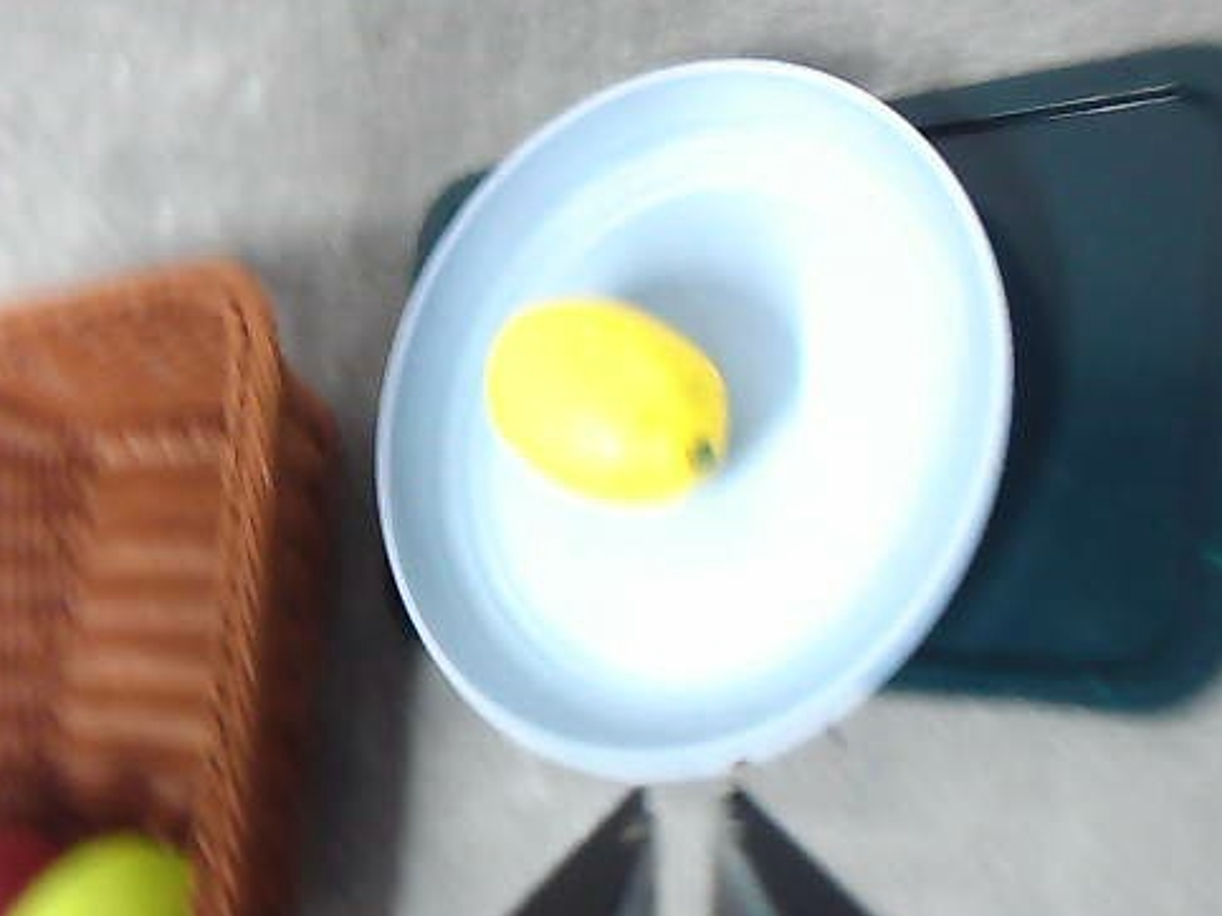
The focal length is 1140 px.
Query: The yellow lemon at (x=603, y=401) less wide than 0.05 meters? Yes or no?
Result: No.
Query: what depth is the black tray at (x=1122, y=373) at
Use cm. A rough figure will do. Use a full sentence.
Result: Looking through the camera, the black tray at (x=1122, y=373) is about 28 centimeters away.
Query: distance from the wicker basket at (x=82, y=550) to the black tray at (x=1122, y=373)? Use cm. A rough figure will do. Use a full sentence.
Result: The Euclidean distance from the wicker basket at (x=82, y=550) to the black tray at (x=1122, y=373) measures 39 centimeters.
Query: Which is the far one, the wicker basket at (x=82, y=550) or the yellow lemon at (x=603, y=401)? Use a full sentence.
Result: Of the wicker basket at (x=82, y=550) and the yellow lemon at (x=603, y=401), the camera is farther from the wicker basket.
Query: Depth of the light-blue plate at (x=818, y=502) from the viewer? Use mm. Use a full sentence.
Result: Along the camera's viewing axis, the light-blue plate at (x=818, y=502) is 309 millimeters out.
